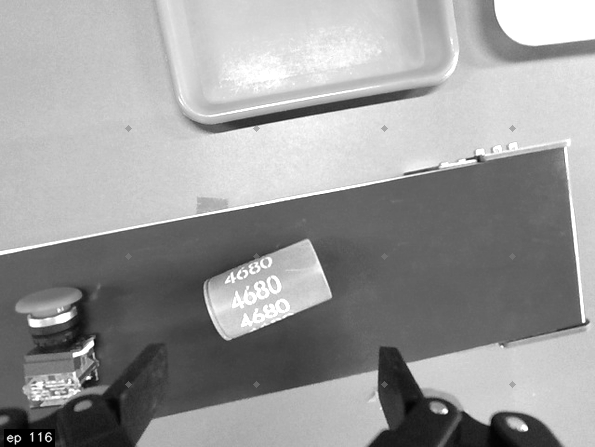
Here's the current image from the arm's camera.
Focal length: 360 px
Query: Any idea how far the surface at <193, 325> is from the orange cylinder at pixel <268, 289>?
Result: about 93 mm
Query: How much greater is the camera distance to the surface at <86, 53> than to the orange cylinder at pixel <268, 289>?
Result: about 101 mm
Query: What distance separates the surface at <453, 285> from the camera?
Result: about 288 mm
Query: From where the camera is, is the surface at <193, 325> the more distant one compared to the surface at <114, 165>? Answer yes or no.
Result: no
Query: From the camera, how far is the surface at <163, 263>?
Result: about 270 mm
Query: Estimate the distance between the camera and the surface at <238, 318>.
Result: about 218 mm
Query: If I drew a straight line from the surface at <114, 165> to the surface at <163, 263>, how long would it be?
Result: about 122 mm
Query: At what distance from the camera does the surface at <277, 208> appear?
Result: about 272 mm
